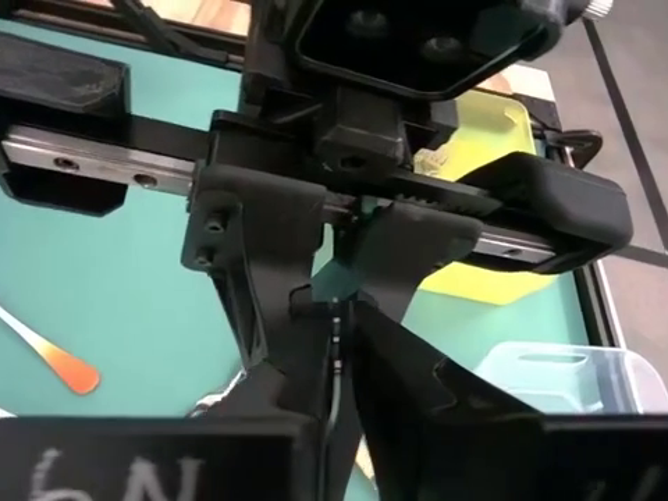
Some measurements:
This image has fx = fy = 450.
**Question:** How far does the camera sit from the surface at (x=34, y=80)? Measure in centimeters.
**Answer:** That's 9.1 cm.

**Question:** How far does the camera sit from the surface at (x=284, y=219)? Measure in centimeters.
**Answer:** That's 10.8 cm.

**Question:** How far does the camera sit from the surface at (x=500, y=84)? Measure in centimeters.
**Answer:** That's 66.8 cm.

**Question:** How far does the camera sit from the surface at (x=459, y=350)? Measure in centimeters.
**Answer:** That's 42.3 cm.

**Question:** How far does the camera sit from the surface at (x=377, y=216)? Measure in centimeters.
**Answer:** That's 11.5 cm.

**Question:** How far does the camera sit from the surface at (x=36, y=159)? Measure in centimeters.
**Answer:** That's 11.2 cm.

